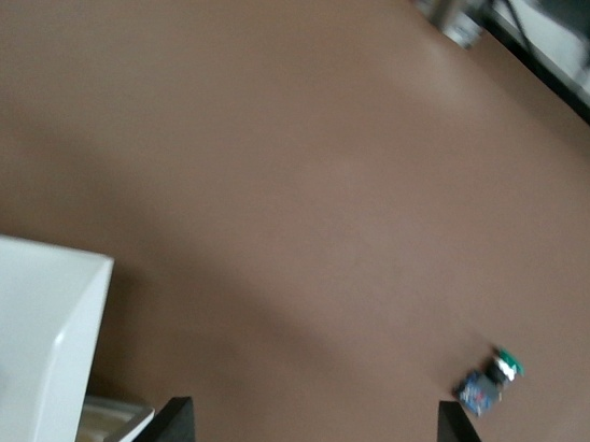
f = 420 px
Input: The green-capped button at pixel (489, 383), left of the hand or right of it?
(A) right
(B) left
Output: A
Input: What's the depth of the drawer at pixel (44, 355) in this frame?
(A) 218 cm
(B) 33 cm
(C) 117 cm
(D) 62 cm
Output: B
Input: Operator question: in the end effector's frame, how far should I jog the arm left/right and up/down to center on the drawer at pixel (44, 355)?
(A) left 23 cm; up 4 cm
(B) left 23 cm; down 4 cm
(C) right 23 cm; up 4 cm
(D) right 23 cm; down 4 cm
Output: B
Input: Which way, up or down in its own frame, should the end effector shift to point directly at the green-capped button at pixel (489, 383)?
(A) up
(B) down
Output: B
